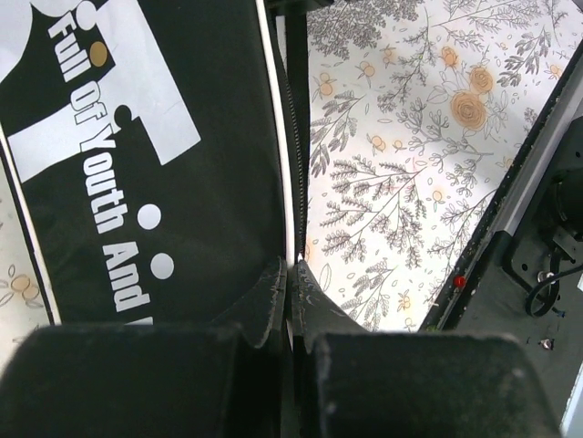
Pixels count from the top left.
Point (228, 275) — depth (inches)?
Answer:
Approx. 6.2 in
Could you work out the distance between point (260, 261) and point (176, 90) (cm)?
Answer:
Approx. 8.7 cm
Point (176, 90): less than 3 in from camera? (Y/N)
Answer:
N
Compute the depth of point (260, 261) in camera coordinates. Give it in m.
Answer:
Approx. 0.149 m
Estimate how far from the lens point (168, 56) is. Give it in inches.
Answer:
Approx. 6.4 in
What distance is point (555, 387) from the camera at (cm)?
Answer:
Approx. 28.9 cm
